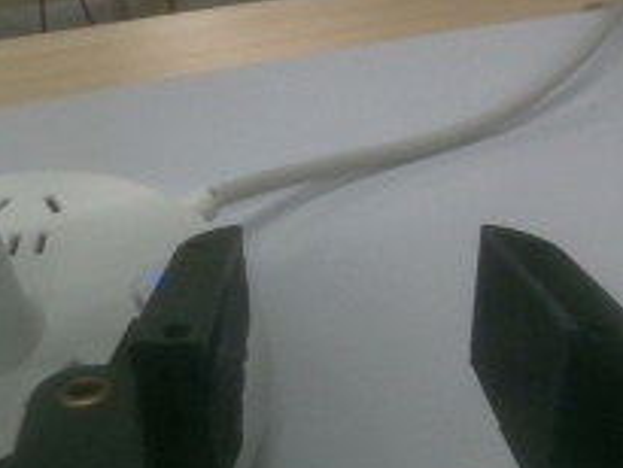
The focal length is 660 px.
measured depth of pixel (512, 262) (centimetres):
9.1
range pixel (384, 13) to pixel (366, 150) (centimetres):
16.3
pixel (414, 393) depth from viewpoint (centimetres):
16.3
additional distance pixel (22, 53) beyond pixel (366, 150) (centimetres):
9.7
